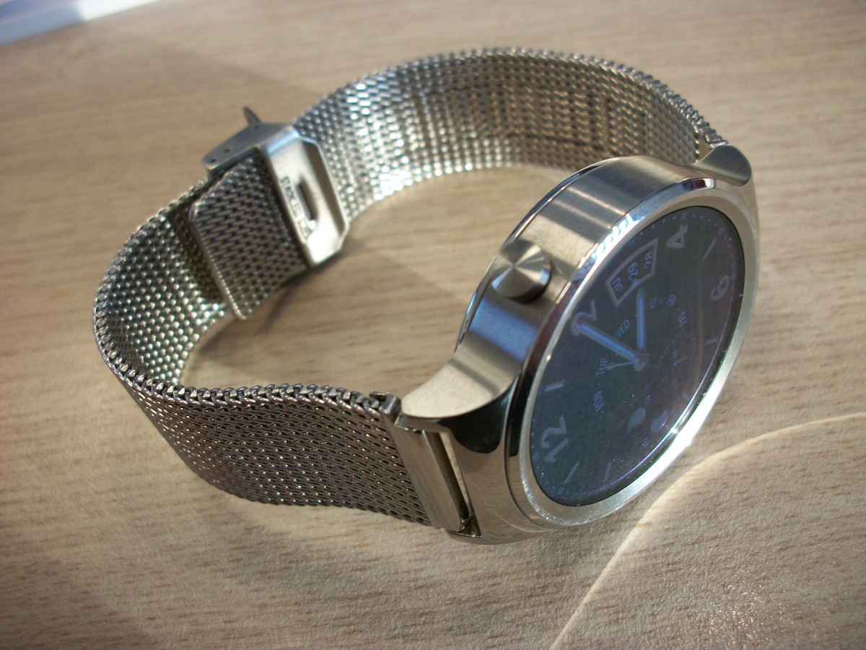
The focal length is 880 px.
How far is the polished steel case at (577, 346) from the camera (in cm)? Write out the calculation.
Edges: (723, 145), (464, 539)
Actual size ≈ 5.3 cm
Apparent size = √((723 - 464)² + (539 - 145)²) = 472 px
Distance = focal length · actual size / apparent size = 880 · 5.3 / 472 = 9.9 cm
